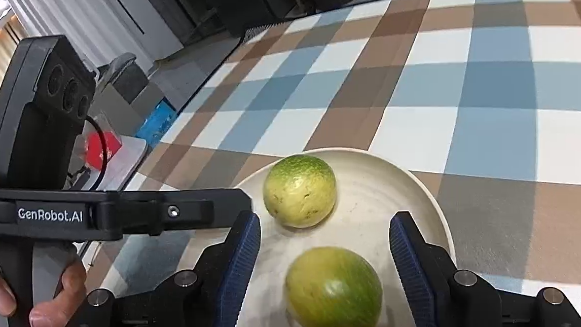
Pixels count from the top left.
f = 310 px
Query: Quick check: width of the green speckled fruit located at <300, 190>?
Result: 0.048 metres.
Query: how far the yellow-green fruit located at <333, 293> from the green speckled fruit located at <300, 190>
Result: 0.074 metres.
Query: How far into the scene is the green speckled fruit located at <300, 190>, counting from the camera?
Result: 0.189 metres.
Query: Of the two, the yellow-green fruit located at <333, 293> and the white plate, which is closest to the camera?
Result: The yellow-green fruit.
